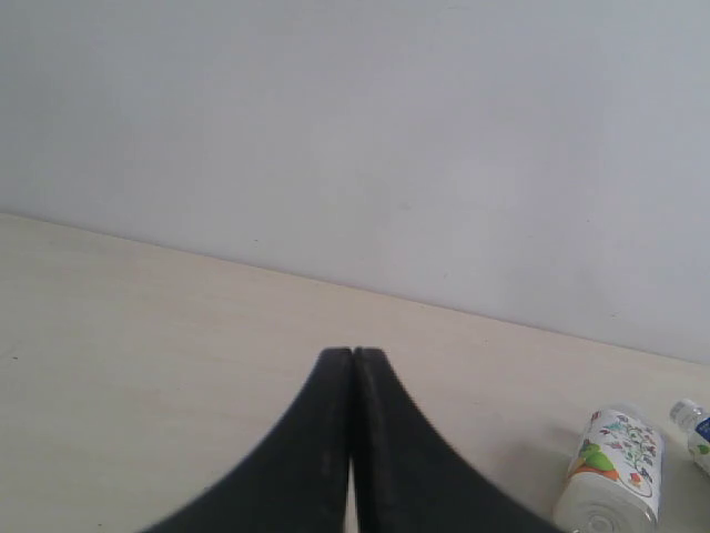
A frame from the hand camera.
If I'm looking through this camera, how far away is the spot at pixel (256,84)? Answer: 23.3 inches
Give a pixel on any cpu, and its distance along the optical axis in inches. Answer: no cpu visible
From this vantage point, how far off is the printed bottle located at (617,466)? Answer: 15.9 inches
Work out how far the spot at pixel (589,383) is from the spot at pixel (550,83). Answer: 13.6 inches
